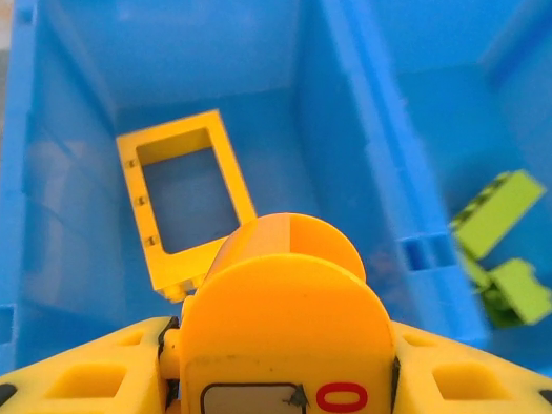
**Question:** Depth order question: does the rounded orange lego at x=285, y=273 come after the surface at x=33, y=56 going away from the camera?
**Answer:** no

